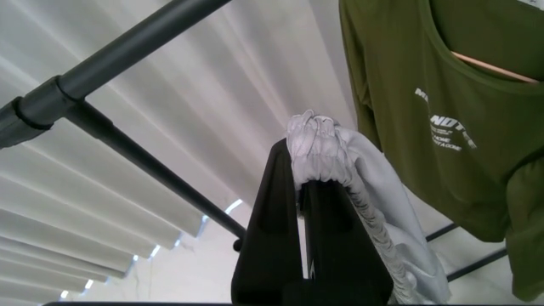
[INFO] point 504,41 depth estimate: 27.0 centimetres
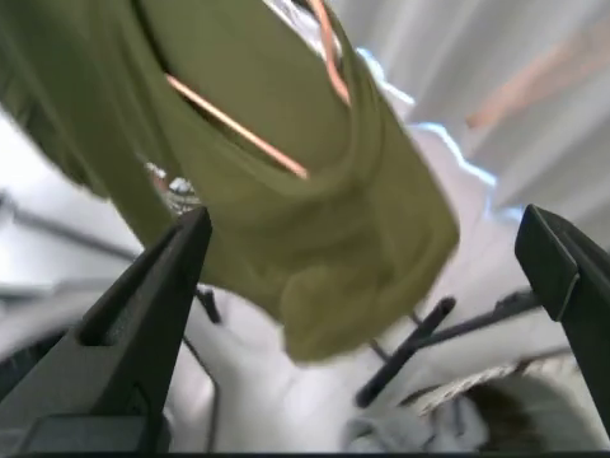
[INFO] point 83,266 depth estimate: 106.5 centimetres
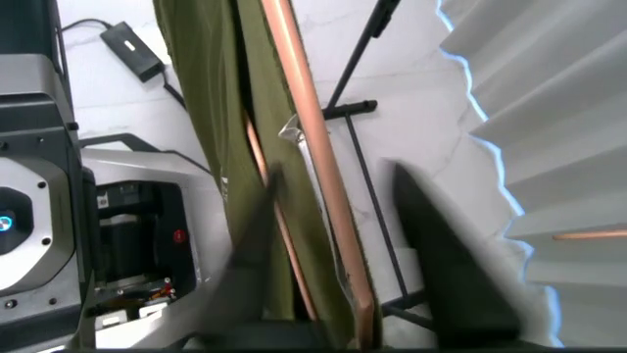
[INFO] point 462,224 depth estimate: 119.7 centimetres
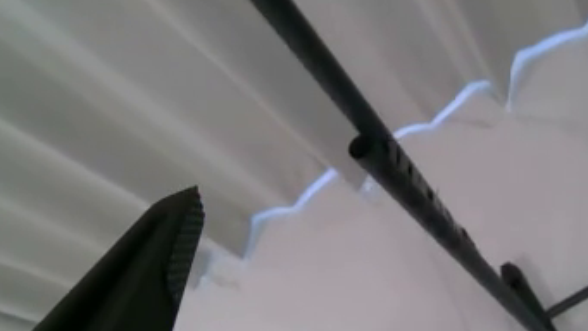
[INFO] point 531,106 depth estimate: 124.9 centimetres
